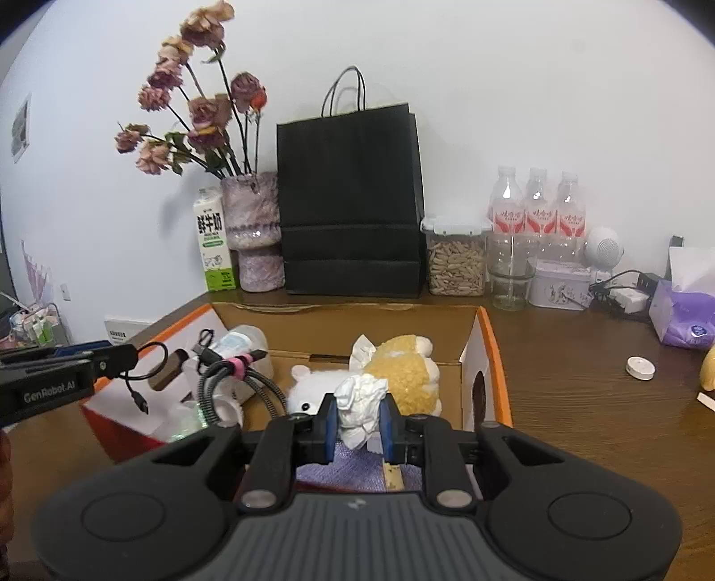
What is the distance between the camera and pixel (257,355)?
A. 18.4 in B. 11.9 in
B. 11.9 in
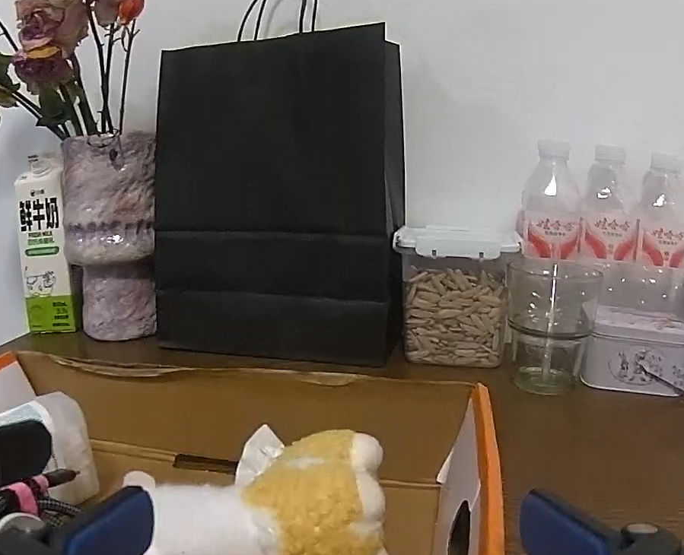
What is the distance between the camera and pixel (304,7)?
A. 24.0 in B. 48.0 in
A. 24.0 in
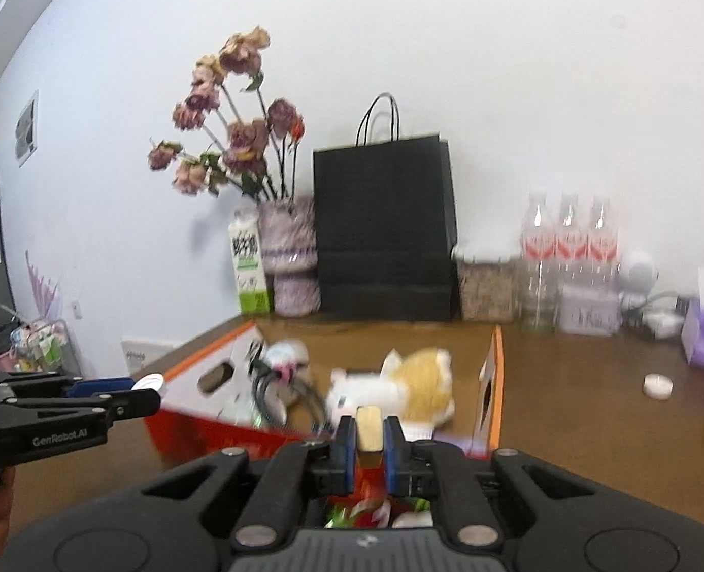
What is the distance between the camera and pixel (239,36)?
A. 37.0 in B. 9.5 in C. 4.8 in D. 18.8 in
D. 18.8 in
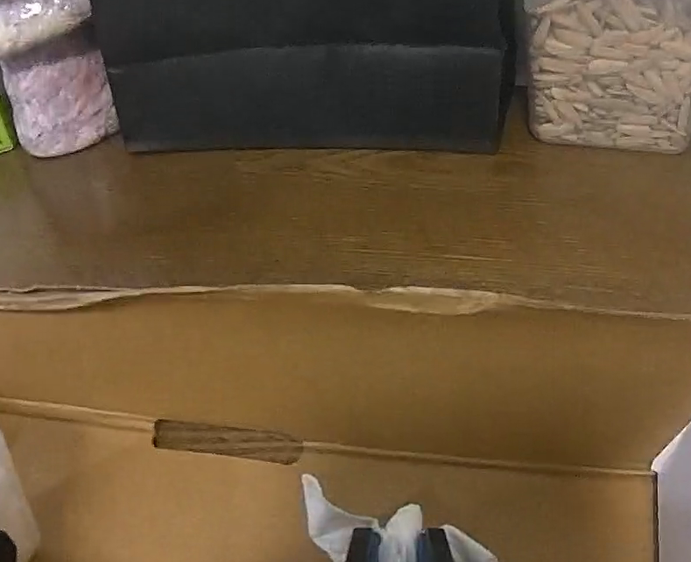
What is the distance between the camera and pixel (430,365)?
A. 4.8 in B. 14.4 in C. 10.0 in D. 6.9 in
D. 6.9 in
